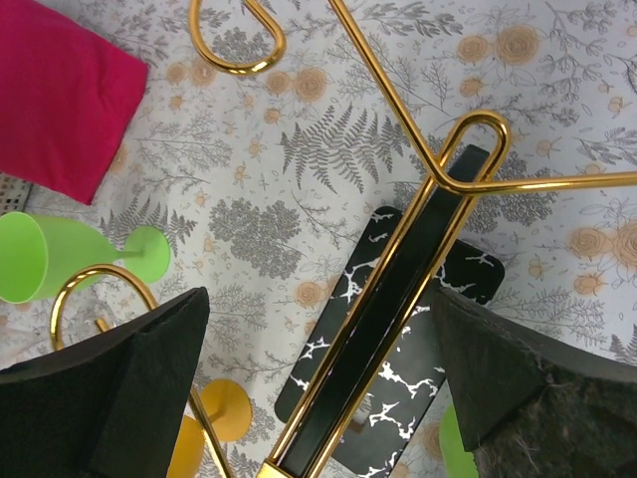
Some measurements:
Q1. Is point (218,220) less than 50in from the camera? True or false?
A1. true

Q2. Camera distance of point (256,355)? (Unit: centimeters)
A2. 46.1cm

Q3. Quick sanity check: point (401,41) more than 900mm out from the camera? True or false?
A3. false

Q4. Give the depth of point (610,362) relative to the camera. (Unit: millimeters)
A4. 75mm

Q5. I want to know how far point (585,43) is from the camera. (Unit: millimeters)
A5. 363mm

